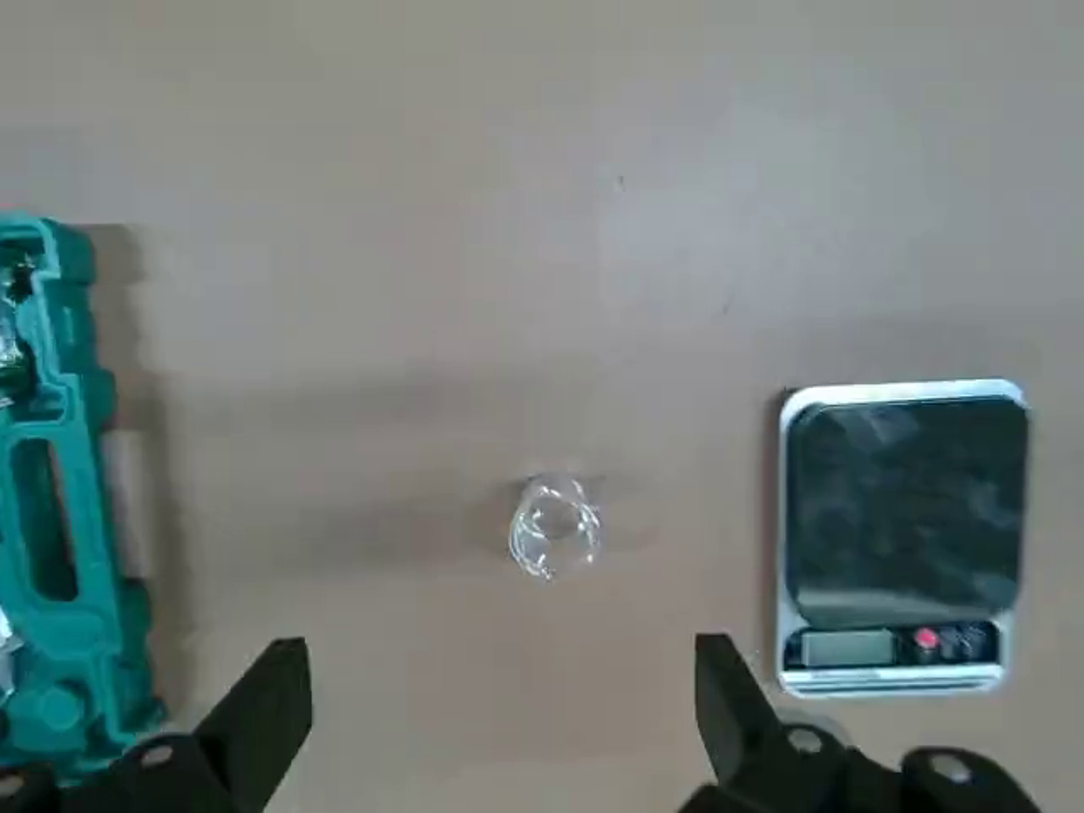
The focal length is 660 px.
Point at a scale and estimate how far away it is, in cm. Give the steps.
Pixel: (901, 534)
Edge pixels: (778, 536), (1024, 542)
Size in pixels = sqrt((1024 - 778)**2 + (542 - 536)**2) = 246 px
Actual size ~ 14.5 cm
Depth = focal length * actual size / size in pixels = 660 * 14.5 / 246 = 38.9 cm
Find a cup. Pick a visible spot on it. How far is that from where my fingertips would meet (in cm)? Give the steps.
Where the fingertips would meet: pixel (508, 639), depth ~ 15.6 cm
Cup: pixel (554, 527), depth ~ 41.9 cm
Ahead = object depth - fingertip depth = 41.9 - 15.6 = 26.3 cm
Right of the fingertips ~ 1.5 cm
Down from the fingertips ~ 2.1 cm
Total distance = sqrt(ahead**2 + right**2 + down**2) = sqrt(26.3**2 + 1.5**2 + 2.1**2) = 26.4 cm
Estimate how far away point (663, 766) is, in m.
0.446
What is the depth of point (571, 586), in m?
0.428
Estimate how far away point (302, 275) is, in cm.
40.0
